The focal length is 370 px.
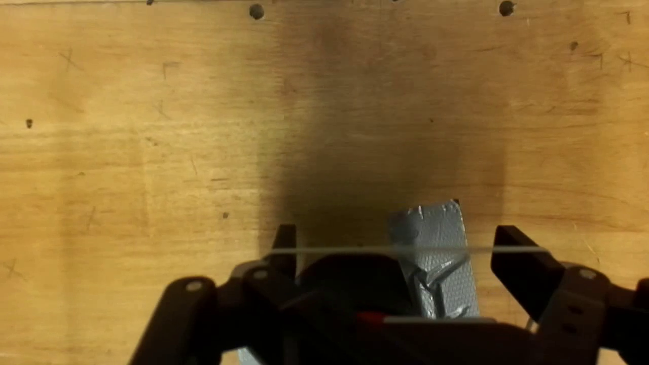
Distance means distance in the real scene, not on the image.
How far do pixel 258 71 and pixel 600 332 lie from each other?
8.61 inches

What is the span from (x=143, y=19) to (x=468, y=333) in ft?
0.847

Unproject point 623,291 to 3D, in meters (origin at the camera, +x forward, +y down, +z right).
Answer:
(0.115, 0.033, 0.092)

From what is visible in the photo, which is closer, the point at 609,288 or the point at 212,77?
the point at 609,288

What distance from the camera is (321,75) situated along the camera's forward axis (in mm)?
242

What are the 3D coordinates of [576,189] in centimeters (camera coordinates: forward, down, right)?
(24.6, 0.3, 16.5)

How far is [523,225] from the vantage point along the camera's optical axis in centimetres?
24.8

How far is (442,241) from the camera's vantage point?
249 millimetres

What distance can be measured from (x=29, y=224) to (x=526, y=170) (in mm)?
334

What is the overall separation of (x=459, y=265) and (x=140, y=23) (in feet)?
0.863

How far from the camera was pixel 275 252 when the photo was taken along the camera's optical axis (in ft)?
0.434

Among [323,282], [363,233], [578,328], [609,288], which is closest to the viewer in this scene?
[578,328]

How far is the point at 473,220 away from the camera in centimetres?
24.8

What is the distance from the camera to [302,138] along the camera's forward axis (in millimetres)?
245

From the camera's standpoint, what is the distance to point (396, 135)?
0.802 feet

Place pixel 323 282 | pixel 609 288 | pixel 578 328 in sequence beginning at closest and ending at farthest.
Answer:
pixel 578 328
pixel 609 288
pixel 323 282

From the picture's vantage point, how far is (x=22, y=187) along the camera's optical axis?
0.820 ft

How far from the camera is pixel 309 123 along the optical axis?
0.803 feet

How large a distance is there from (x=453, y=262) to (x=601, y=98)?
0.143 metres

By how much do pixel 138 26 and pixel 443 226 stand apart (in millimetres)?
239

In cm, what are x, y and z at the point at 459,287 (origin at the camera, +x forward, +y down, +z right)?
(25.1, 6.9, 9.0)

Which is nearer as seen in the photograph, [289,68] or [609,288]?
[609,288]
